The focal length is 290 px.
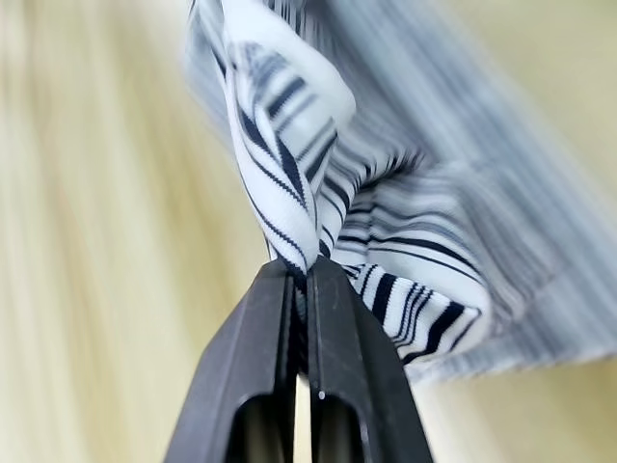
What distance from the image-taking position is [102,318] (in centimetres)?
29.9

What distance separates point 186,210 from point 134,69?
19.2 centimetres

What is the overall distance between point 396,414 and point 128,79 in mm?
412

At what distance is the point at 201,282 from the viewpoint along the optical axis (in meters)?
0.250

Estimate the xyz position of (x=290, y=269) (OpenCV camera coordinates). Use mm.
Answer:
(-6, 6, 79)

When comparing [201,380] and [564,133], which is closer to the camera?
[201,380]

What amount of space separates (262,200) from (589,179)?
17.1 cm

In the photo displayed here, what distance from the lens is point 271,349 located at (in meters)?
0.059

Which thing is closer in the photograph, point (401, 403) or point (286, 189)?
point (401, 403)

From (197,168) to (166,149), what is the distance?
1.96 inches

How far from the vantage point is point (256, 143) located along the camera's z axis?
0.301 ft

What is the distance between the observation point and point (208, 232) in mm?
253

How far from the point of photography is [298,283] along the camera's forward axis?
0.077m

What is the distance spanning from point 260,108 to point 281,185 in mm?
30

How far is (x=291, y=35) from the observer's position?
107 millimetres

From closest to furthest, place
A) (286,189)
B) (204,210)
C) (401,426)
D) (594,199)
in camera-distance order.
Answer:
(401,426) < (286,189) < (594,199) < (204,210)

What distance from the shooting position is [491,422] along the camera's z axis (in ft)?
0.501

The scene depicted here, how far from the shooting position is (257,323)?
6.3cm

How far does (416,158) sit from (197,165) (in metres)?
0.195

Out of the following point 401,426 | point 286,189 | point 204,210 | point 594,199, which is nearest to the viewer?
point 401,426

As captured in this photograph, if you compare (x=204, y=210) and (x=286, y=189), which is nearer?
(x=286, y=189)

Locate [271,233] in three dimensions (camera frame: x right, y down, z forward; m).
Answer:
(-0.012, -0.004, 0.084)

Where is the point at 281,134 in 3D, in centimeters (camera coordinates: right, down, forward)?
(-1.0, -3.6, 9.2)
